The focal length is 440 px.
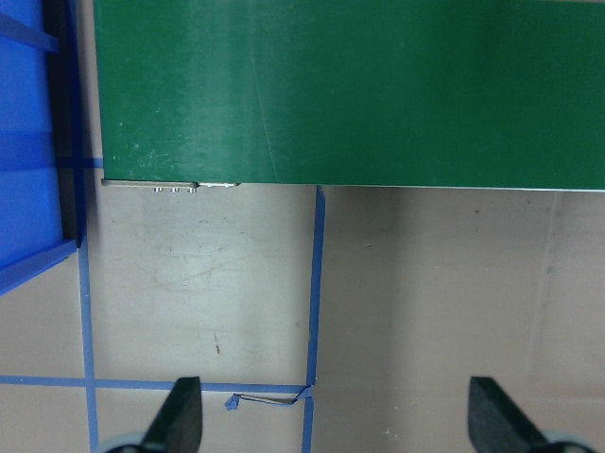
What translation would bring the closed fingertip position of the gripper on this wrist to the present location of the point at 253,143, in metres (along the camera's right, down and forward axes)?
(-0.055, -0.127, 0.202)

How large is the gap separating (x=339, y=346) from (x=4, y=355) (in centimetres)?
36.0

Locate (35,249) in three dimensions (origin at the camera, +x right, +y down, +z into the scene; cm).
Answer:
(-24.1, 1.9, 39.1)

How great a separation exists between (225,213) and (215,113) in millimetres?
116

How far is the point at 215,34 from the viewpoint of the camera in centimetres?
34.5

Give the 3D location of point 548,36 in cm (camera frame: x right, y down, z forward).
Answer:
(19.5, -15.4, 35.0)

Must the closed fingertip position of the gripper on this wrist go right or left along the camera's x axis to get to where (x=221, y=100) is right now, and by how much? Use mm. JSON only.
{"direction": "left", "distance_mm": 80}

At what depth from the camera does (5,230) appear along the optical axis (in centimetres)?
34.6

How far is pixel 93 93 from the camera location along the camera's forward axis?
0.418 metres

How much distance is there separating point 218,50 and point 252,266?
0.211 meters

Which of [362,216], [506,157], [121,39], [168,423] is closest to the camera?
[168,423]

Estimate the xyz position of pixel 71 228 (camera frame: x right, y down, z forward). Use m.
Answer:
(-0.236, 0.001, 0.442)

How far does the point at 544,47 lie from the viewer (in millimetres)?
351

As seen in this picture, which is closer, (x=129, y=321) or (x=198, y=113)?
(x=198, y=113)

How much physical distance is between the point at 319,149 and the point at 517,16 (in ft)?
0.618

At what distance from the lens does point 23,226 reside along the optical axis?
14.66 inches

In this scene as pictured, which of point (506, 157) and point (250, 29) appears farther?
point (506, 157)

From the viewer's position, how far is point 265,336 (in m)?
0.470

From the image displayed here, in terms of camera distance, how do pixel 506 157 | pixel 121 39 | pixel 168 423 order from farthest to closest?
pixel 506 157 → pixel 121 39 → pixel 168 423

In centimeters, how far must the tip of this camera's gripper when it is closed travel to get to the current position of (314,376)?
33.7

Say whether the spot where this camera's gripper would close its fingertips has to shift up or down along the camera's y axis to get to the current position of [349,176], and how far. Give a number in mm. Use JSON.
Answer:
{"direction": "up", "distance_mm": 101}

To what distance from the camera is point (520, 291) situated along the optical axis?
1.530 ft

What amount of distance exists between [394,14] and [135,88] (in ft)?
0.702

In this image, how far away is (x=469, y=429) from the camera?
146 mm

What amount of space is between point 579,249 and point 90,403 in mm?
552

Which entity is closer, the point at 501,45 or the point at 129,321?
the point at 501,45

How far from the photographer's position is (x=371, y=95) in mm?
357
